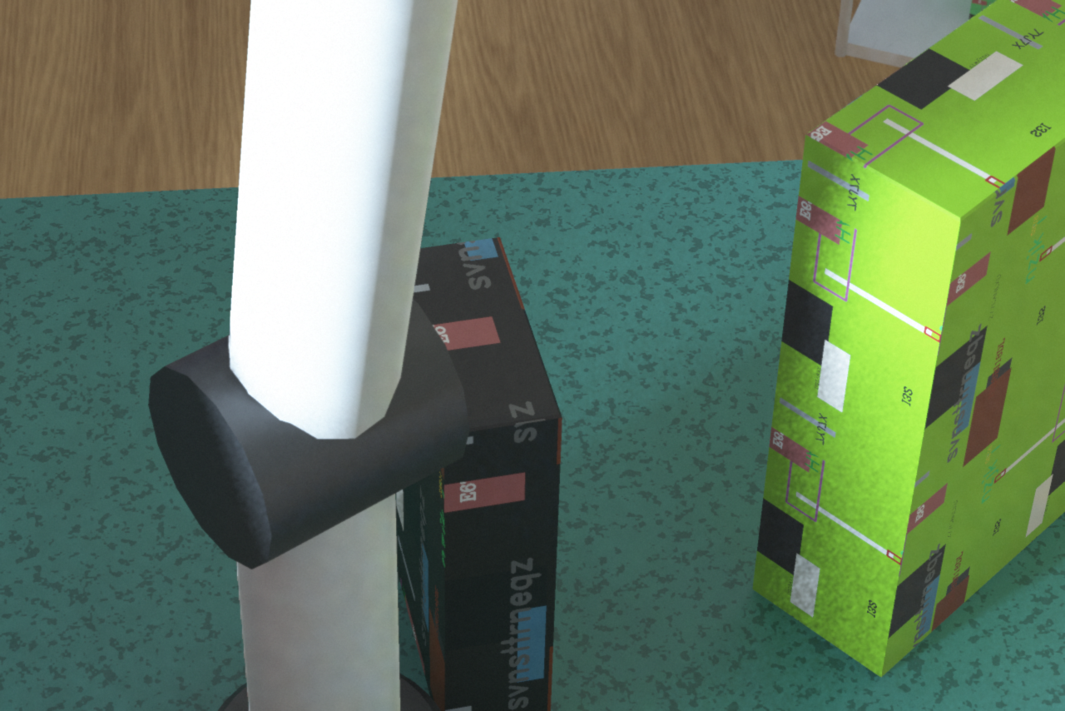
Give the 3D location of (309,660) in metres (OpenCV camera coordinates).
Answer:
(-0.070, 0.096, 0.817)

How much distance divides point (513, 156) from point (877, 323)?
71.17 inches

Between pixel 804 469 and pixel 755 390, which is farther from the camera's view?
pixel 755 390

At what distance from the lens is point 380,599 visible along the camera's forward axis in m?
0.81

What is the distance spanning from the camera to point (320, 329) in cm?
70.6

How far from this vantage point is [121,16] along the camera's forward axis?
9.229ft

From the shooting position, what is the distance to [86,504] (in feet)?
3.33

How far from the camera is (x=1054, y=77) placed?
2.823ft

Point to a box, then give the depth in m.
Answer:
(485,498), 0.842 m

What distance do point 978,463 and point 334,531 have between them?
0.26 metres

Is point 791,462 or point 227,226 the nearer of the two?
point 791,462

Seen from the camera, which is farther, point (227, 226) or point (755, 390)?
point (227, 226)

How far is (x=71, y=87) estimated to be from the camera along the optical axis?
2721mm

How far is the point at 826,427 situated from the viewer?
0.91 m

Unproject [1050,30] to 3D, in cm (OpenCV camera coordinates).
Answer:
(17.5, -11.0, 88.0)

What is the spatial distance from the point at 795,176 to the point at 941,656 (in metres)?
0.28

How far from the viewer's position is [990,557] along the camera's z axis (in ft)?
3.22

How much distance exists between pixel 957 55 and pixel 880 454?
0.451ft
